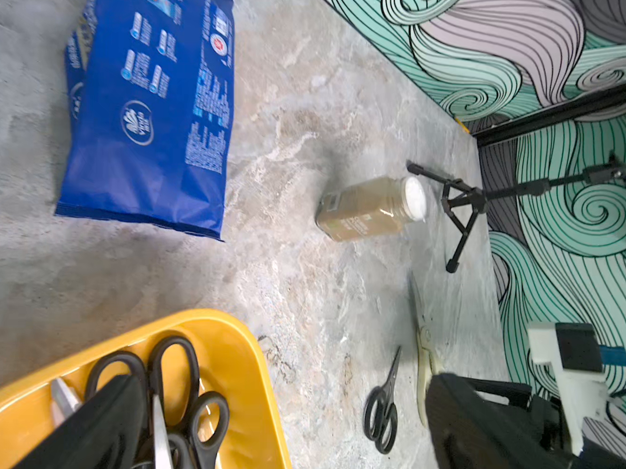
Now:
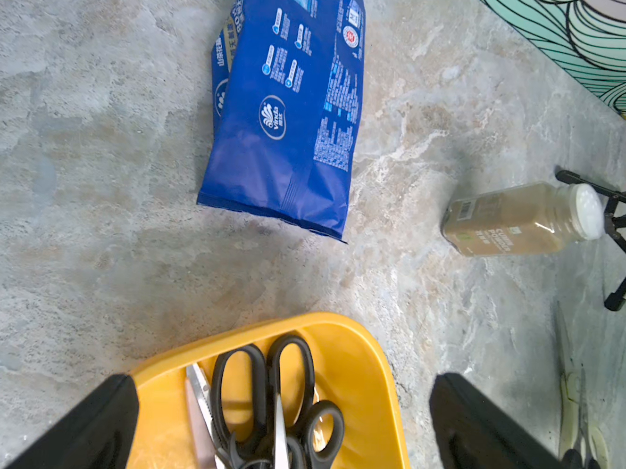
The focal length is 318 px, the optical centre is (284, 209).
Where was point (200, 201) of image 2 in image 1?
[58, 212]
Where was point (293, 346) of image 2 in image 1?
[175, 346]
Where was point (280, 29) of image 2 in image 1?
[140, 34]
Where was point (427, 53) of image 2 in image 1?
[297, 62]
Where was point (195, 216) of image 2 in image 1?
[54, 228]
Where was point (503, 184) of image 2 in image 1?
[365, 177]
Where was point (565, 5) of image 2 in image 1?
[407, 28]
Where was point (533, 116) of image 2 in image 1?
[389, 119]
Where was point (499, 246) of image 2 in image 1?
[359, 231]
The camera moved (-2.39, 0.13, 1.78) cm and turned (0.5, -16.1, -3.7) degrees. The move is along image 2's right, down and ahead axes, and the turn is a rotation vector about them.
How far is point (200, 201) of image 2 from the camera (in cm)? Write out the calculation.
Match in image 1: (58, 212)
Lens distortion: small
Without the rotation = (58, 212) rotated by (-0.5, 16.1, 3.7) degrees = (173, 204)
Disparity in x = 173 - 200 = -27 px
Pixels from centre = 173 - 284 = -111 px
Depth = (focal length · move right - pixels from centre · move ahead) / disparity = (318 · (-2.39) - (-111) · 1.78) / (-27) = (-760.02 - (-197.58)) / (-27) = -562.44 / (-27) = 20.8 cm
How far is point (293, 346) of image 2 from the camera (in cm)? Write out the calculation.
Match in image 1: (175, 346)
Lens distortion: small, but non-square pixels can throw off triangulation
Estimated depth ≈ 22.2 cm
